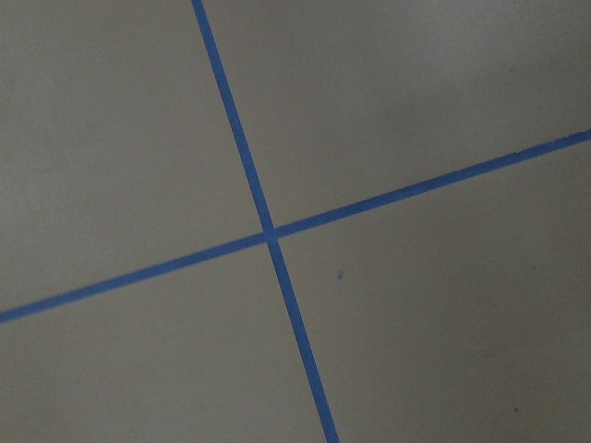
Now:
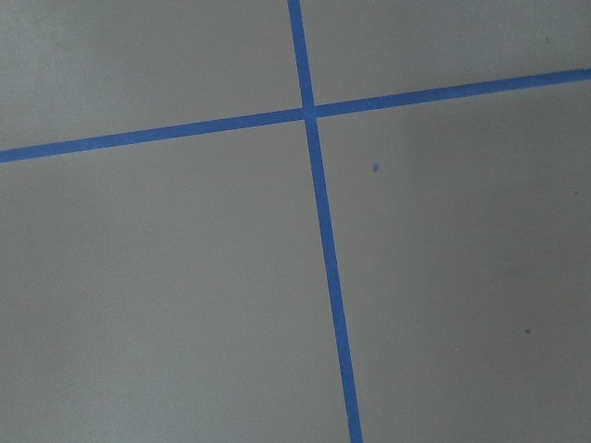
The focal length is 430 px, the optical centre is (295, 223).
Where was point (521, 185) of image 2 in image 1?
[478, 270]
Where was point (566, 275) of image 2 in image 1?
[539, 349]
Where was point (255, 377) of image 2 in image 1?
out of view
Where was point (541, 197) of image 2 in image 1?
[499, 279]
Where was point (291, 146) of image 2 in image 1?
[258, 268]
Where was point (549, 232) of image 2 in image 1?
[514, 310]
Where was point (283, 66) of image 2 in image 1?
[240, 196]
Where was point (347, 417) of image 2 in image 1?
out of view
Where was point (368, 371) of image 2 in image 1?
out of view
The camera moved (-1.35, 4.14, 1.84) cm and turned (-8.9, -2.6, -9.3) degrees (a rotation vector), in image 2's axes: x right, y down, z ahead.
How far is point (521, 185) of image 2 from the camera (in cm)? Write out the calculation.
In image 1: (478, 270)
Lens distortion: small
With the camera's turn undone = (478, 270) rotated by (8.9, 2.6, 9.3) degrees = (495, 234)
Disparity in y = 234 - 185 = 49 px
Pixels from centre = 234 - 223 = 11 px
Depth = (focal length * move down - pixels from centre * move ahead) / disparity = (430 * 4.14 - 11 * 1.84) / 49 = (1780.2 - 20.24) / 49 = 1759.96 / 49 = 35.9 cm
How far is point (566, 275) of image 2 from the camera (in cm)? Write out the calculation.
In image 1: (539, 349)
Lens distortion: small
With the camera's turn undone = (539, 349) rotated by (8.9, 2.6, 9.3) degrees = (537, 320)
Disparity in y = 320 - 275 = 45 px
Pixels from centre = 320 - 223 = 97 px
Depth = (focal length * move down - pixels from centre * move ahead) / disparity = (430 * 4.14 - 97 * 1.84) / 45 = (1780.2 - 178.48) / 45 = 1601.72 / 45 = 35.6 cm
